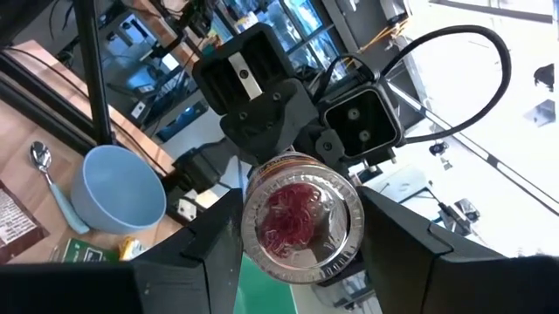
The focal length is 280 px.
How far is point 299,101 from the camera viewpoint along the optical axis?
172 millimetres

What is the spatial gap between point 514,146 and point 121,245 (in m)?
3.709

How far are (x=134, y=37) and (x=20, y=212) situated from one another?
9.320 ft

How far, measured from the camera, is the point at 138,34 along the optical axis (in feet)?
9.255

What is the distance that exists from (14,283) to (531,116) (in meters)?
3.622

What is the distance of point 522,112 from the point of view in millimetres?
2758

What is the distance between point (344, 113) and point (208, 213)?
155 millimetres

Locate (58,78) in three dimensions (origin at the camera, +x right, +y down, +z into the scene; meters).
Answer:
(-0.424, -0.150, 0.545)

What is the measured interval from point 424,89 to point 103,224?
4382mm

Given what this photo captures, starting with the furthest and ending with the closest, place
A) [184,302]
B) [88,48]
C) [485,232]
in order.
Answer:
[485,232] > [88,48] > [184,302]

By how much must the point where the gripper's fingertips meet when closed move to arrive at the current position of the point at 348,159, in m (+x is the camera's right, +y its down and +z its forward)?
(0.044, -0.016, 0.108)

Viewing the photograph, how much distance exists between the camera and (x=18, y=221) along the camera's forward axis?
0.348 meters

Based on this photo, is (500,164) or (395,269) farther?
(500,164)

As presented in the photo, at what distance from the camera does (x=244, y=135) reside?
17.4 cm

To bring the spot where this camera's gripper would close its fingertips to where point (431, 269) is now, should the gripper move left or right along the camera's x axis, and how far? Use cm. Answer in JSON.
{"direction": "right", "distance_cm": 2.2}

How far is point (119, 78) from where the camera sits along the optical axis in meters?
2.057

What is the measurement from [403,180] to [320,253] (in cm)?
447.8

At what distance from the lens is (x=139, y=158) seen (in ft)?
1.652

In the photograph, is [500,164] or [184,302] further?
[500,164]

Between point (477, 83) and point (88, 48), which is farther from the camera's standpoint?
point (477, 83)

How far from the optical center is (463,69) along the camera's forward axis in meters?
3.368

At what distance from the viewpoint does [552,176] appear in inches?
103.92

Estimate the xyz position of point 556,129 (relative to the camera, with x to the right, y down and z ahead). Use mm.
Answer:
(2450, -225, 2473)

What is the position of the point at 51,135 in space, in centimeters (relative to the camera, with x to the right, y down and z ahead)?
(-37.1, -3.2, 46.2)

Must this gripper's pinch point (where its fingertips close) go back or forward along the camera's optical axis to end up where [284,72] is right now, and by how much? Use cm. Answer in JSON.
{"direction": "forward", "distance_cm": 8.2}

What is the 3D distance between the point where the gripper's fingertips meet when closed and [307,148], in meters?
0.096

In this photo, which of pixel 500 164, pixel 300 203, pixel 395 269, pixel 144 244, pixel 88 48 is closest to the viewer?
pixel 395 269
